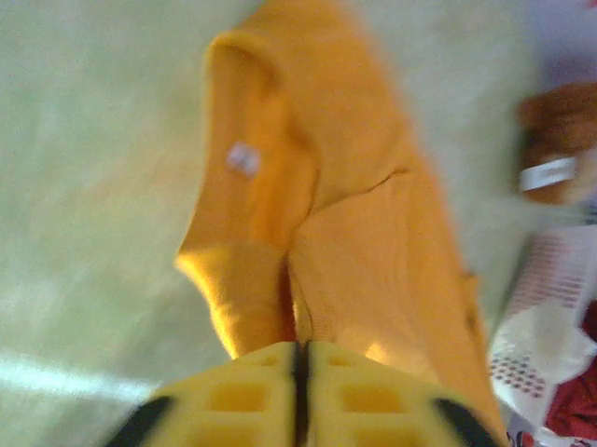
**Estimate depth: the surface at (43, 335). Roughly is fine. Say it as you would aloud.**
Twenty centimetres.

**Depth ordering question: the surface at (485, 275) in front of the surface at (461, 368) relative to the camera? Reply YES or NO.**
NO.

**How far is the surface at (21, 146) from me, looking through this camera? Roughly is fine. Say it as you would aloud.**
Eighteen centimetres.

**Need to know the nearer one: the surface at (289, 394) or the surface at (179, 364).**
The surface at (289, 394).

